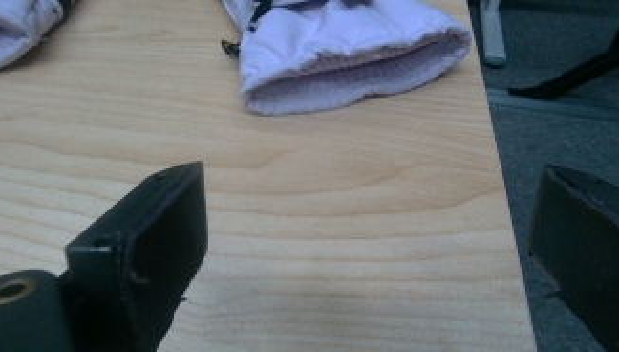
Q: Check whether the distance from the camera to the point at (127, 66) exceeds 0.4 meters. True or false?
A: false
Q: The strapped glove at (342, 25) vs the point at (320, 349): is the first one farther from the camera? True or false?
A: true
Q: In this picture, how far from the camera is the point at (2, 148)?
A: 0.189 meters
